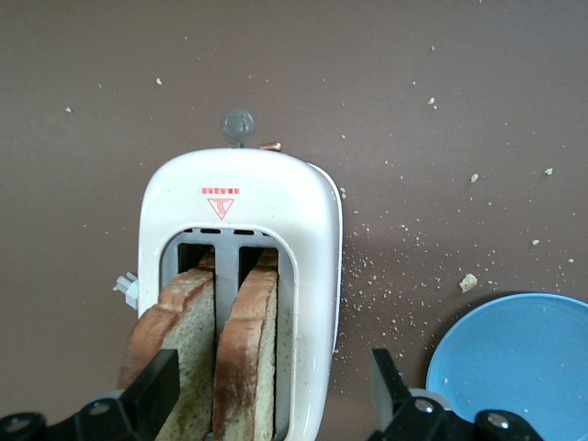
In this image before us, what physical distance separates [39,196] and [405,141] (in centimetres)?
41.9

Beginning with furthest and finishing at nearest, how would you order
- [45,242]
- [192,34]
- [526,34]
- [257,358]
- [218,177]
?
[45,242] > [192,34] > [526,34] > [218,177] > [257,358]

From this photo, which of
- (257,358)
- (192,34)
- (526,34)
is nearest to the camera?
(257,358)

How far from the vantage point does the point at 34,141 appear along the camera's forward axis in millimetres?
410

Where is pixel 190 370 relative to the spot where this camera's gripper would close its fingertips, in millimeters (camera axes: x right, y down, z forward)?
(-50, 21, 36)

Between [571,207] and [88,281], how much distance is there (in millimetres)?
522

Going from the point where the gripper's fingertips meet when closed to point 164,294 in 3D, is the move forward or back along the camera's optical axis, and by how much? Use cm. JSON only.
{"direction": "forward", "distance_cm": 3.3}

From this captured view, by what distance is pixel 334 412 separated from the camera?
39.1 centimetres

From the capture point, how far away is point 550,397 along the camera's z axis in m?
0.35

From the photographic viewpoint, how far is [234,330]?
0.542 feet

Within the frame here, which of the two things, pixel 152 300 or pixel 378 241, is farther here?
pixel 378 241

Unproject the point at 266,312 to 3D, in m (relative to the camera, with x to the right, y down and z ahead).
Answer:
(-0.016, 0.046, 0.184)

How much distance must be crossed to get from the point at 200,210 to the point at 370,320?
0.23m

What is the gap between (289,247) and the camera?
217mm

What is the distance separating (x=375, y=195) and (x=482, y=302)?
6.05 inches

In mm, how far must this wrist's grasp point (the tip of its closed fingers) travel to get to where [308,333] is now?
59

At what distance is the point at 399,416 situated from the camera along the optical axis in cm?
10.2

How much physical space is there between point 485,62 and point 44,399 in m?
0.63

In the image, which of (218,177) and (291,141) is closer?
(218,177)

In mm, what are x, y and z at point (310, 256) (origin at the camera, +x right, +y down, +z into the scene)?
(8, 20, 218)

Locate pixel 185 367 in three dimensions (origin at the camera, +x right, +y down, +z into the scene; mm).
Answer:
(-61, 79, 194)

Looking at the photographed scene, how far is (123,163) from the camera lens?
39.8 cm

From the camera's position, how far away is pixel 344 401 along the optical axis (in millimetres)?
388

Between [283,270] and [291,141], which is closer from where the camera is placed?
[283,270]

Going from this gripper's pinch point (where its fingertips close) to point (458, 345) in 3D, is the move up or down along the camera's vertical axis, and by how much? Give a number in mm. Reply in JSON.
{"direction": "down", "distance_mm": 59}

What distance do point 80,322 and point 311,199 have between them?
1.195ft

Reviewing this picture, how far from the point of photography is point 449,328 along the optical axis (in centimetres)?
36.5
